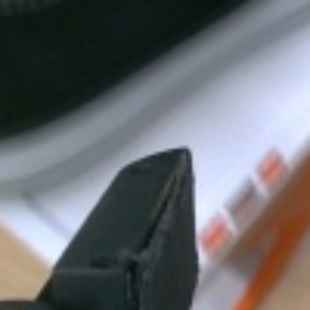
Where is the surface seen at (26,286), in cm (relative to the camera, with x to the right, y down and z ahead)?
(-6.5, 7.0, 37.9)

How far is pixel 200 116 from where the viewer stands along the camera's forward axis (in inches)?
8.17

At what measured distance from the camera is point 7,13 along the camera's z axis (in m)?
0.184

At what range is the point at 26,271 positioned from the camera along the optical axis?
382mm

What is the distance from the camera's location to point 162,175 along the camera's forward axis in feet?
0.317

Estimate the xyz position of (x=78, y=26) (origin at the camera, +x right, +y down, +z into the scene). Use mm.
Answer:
(-19, -35, 188)

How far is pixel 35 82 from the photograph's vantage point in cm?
19.0

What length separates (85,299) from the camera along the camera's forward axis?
7.5 cm

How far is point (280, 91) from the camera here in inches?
8.09

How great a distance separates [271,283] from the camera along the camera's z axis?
1.101 feet

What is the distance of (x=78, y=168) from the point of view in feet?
0.685

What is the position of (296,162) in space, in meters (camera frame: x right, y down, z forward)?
(0.042, 0.002, 0.197)
